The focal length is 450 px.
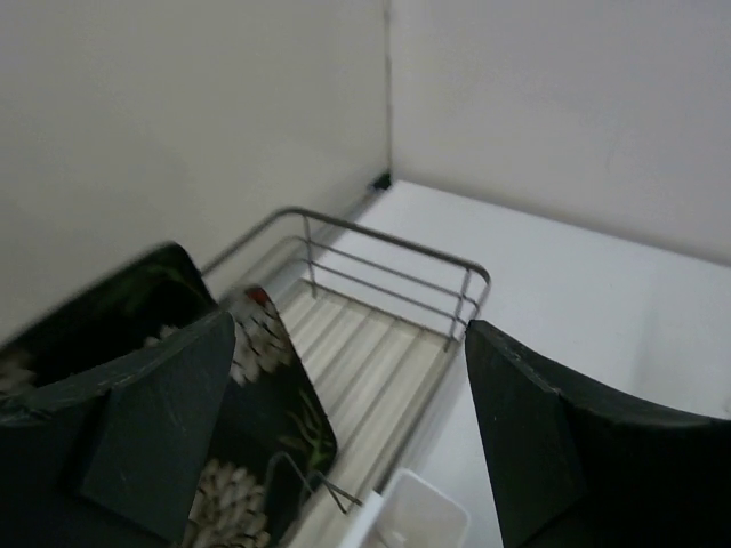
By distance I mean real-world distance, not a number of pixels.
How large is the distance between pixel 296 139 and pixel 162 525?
539 mm

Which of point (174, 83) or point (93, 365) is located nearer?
point (93, 365)

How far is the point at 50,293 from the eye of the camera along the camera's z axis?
375 mm

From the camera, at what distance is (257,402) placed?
0.311 meters

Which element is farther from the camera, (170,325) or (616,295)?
(616,295)

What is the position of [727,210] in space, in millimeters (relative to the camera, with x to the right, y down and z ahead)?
(468, -87, 575)

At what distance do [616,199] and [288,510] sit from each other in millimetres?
594

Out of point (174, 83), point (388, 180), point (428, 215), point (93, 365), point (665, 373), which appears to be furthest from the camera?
point (388, 180)

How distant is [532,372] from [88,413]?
0.280 ft

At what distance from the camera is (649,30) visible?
1.667ft

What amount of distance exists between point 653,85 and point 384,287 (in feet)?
1.350

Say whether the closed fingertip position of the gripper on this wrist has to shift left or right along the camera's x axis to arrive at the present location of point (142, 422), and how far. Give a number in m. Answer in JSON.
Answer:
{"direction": "left", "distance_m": 0.041}

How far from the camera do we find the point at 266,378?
31.3 cm

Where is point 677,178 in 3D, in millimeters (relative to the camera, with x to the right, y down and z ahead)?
(411, -131, 583)

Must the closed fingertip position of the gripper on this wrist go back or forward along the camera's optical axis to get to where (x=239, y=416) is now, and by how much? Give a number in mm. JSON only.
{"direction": "forward", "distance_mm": 151}

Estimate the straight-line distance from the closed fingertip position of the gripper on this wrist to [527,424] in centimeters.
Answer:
7.0

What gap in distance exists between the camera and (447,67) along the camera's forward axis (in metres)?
0.663

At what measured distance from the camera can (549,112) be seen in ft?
2.041

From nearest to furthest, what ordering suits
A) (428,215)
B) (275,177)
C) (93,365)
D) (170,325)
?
(93,365) < (170,325) < (275,177) < (428,215)

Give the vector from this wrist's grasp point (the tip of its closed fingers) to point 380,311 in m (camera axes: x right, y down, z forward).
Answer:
(0.024, 0.021, 0.363)

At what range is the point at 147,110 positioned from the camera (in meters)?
0.394

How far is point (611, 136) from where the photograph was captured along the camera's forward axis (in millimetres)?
596

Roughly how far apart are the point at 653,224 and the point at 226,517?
2.137 ft

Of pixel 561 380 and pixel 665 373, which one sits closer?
pixel 561 380

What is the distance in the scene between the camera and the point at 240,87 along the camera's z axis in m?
0.474

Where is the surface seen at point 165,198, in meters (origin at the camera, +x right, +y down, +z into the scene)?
(-0.198, -0.079, 0.442)

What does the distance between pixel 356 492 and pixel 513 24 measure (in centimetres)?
58.5
